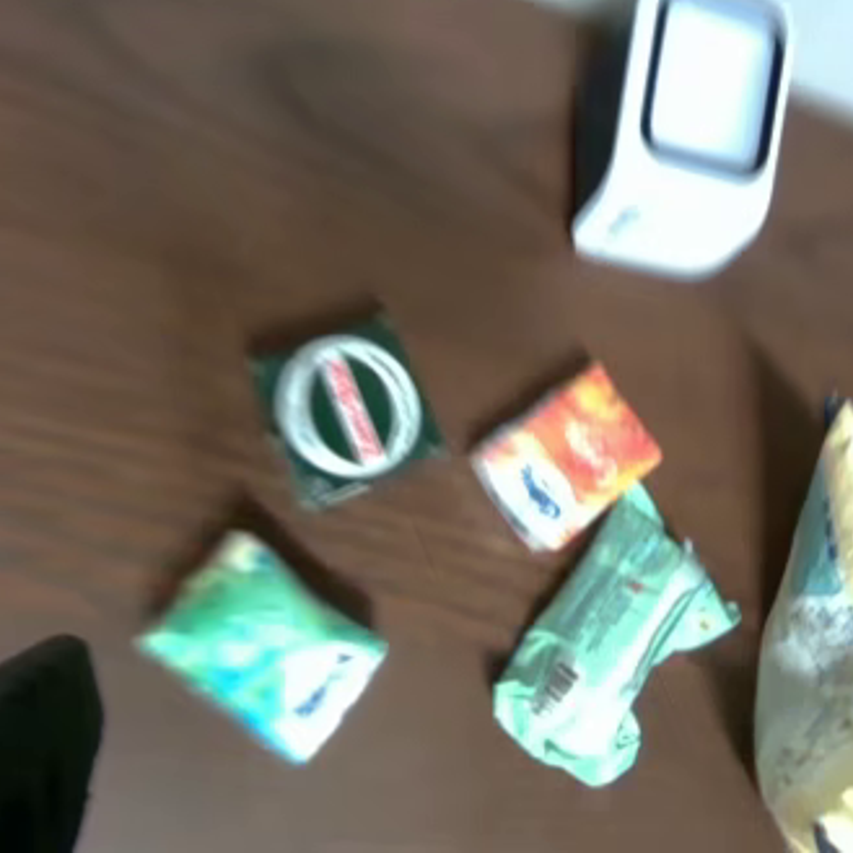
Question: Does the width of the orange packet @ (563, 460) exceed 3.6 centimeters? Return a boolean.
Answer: true

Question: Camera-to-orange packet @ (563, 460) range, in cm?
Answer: approximately 36.9 centimeters

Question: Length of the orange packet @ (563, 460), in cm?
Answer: approximately 7.6 centimeters

